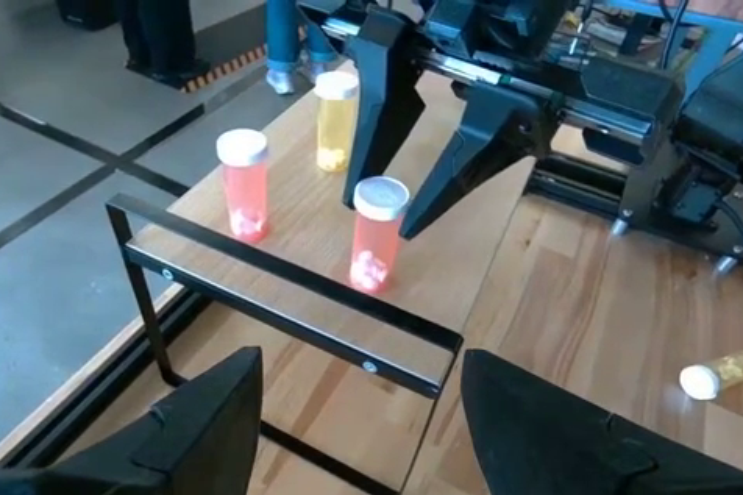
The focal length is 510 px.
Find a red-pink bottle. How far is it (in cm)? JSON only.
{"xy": [241, 142], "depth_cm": 26.7}
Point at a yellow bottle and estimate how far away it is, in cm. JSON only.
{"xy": [334, 88], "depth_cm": 31.9}
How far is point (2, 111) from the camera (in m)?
2.21
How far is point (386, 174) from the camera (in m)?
0.35
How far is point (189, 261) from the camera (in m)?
0.29
